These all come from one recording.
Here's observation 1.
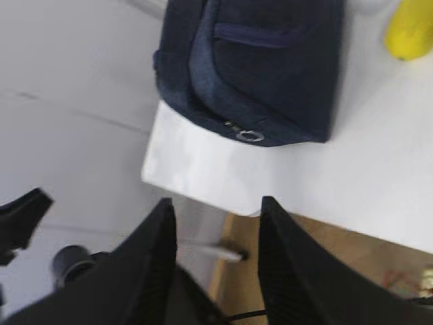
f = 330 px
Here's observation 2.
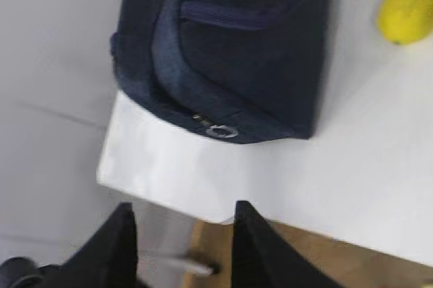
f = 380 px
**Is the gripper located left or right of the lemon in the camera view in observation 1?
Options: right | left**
left

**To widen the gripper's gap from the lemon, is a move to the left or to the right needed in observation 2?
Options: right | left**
left

